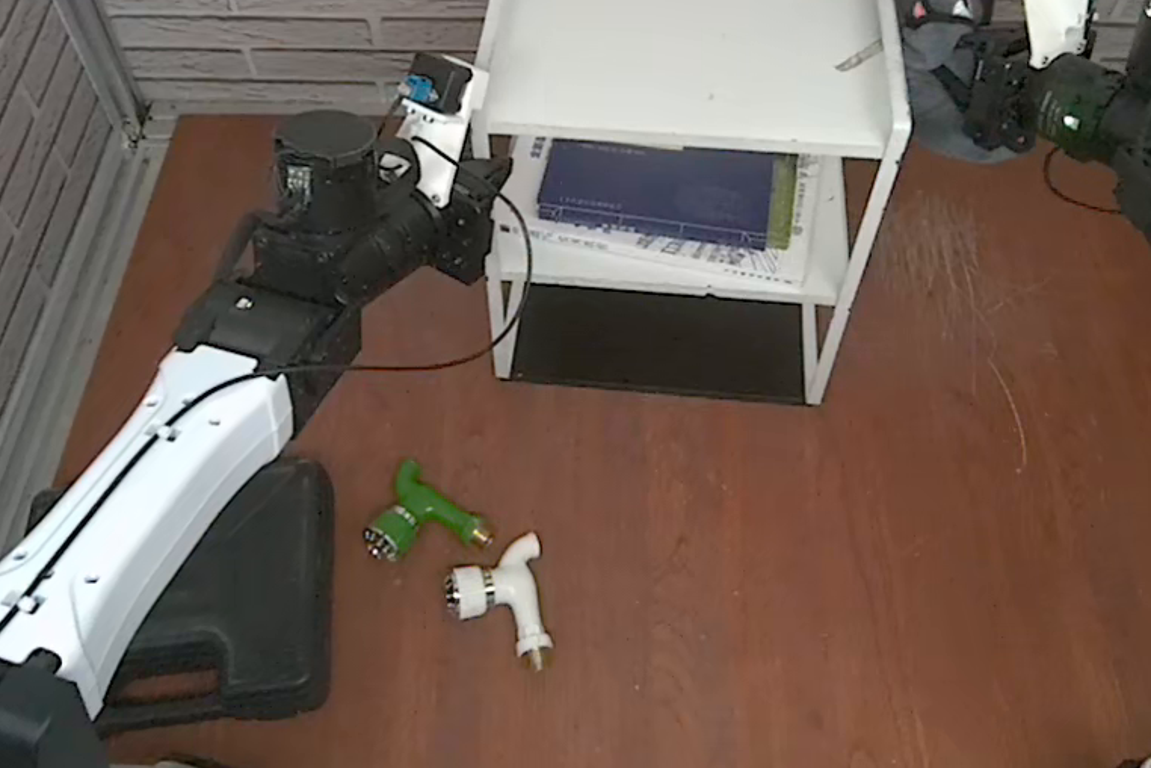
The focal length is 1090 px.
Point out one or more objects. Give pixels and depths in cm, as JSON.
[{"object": "green toy drill", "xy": [417, 502], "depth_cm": 92.3}, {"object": "white toy drill", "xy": [472, 591], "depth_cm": 85.9}]
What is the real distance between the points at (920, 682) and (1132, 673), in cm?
16.9
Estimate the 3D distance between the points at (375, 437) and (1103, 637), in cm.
62.7
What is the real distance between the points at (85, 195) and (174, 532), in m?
0.80
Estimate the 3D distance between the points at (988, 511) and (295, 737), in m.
0.59
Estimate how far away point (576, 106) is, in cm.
75.5
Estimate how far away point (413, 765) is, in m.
0.81
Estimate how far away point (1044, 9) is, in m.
0.70
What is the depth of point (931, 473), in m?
0.96
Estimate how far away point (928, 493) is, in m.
0.95
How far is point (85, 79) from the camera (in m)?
1.18
